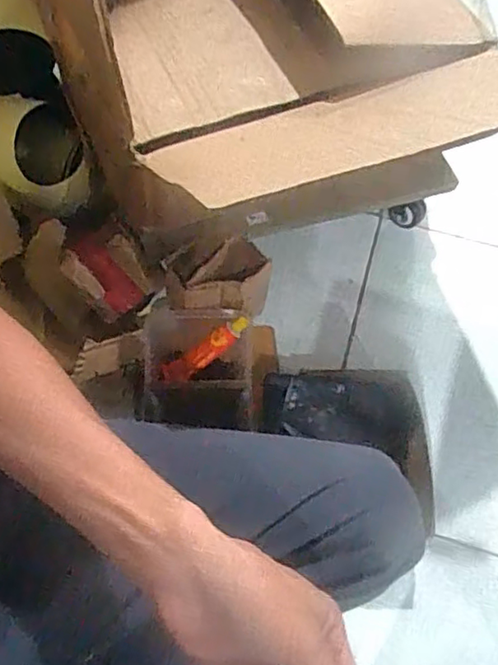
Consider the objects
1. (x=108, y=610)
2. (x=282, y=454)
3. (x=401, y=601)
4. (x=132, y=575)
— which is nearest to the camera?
(x=132, y=575)

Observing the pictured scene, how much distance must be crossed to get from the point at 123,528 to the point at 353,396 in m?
0.384

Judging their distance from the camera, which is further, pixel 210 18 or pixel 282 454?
pixel 210 18

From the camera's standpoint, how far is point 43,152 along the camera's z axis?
65.7 centimetres

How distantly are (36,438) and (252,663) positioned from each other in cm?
17.3

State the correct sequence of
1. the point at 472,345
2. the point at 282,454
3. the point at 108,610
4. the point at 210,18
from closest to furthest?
1. the point at 108,610
2. the point at 282,454
3. the point at 210,18
4. the point at 472,345

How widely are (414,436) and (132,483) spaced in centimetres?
39.4

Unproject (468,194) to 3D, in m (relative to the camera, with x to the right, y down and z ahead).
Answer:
(0.276, -0.174, 0.803)

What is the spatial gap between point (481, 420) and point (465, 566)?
17.0 cm

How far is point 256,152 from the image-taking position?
1.870 feet

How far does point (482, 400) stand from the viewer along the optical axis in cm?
74.5

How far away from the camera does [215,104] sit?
633 mm

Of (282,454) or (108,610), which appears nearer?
(108,610)

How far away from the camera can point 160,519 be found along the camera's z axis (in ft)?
1.069

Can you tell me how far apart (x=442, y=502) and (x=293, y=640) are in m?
0.433

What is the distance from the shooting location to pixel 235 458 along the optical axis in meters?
0.458

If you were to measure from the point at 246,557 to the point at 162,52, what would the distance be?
0.556 metres

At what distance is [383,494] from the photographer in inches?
17.29

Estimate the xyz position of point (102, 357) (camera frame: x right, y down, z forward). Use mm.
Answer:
(-156, 27, 637)

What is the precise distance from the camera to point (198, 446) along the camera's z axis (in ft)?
1.536

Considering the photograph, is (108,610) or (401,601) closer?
(108,610)

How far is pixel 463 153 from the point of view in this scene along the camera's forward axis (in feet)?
2.520

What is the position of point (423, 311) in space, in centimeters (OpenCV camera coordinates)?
(21.9, -2.6, 79.2)
